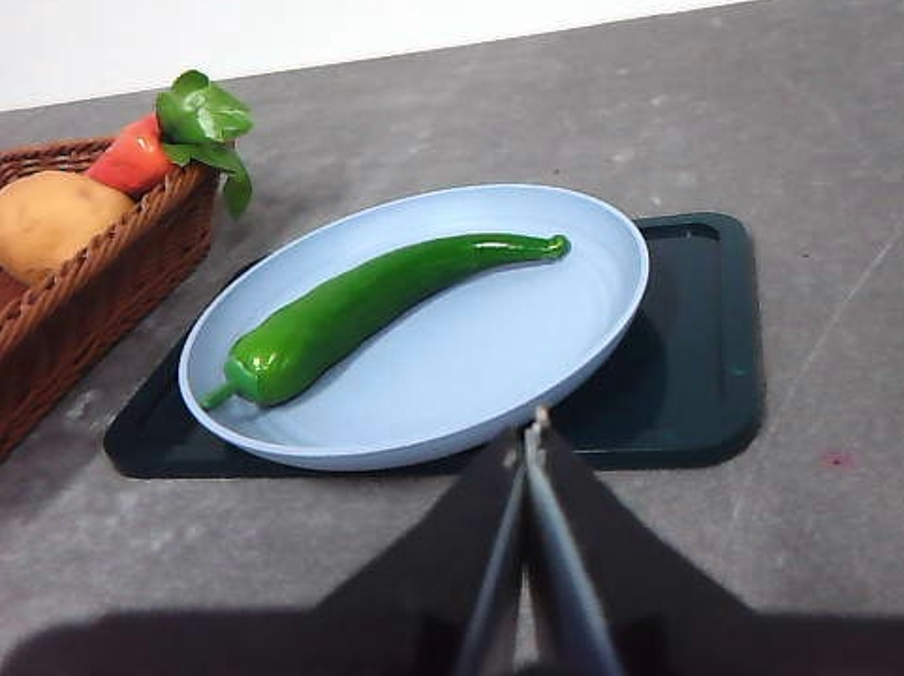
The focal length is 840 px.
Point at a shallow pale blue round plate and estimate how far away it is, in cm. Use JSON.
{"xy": [577, 278], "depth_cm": 39.2}
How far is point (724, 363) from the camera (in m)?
0.322
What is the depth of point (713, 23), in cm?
67.1
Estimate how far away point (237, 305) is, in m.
0.394
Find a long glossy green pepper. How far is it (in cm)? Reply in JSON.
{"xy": [380, 303], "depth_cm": 37.8}
